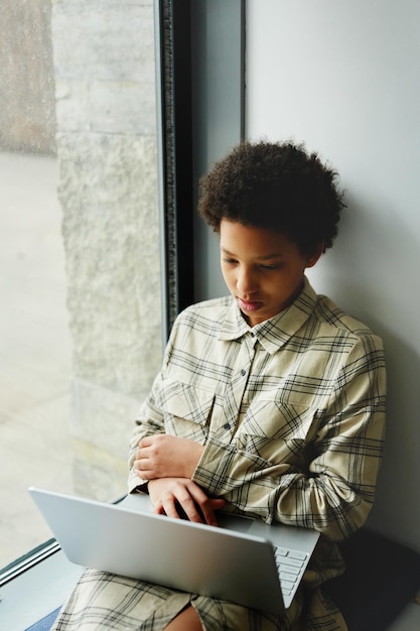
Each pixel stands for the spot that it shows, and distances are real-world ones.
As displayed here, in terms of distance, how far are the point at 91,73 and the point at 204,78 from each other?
10.7 inches

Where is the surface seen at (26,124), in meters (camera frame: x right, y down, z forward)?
(-0.37, -0.38, 1.44)

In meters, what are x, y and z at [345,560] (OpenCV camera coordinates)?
(0.26, 0.46, 1.36)

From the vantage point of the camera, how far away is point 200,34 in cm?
155

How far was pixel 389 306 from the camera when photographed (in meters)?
1.36

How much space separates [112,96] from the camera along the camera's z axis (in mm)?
1692

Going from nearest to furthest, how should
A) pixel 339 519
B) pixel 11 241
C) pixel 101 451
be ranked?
pixel 339 519, pixel 11 241, pixel 101 451

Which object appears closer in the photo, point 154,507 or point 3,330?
point 154,507

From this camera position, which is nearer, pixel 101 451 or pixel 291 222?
pixel 291 222

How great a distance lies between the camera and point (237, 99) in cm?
150

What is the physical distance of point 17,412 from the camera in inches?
64.8

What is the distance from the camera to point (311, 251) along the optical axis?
1.32m

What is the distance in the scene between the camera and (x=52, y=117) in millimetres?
1537

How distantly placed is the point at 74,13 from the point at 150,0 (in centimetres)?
16

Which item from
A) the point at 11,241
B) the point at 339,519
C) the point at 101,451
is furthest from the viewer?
the point at 101,451

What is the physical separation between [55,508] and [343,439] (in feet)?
1.58

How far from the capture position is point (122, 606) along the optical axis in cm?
110

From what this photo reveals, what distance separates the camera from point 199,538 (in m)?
1.00

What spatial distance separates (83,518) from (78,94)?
984mm

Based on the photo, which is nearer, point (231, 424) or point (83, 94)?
point (231, 424)

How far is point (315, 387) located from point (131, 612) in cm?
48

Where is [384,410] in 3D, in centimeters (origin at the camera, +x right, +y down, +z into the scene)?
(30, 17, 126)

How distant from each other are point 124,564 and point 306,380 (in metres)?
0.43
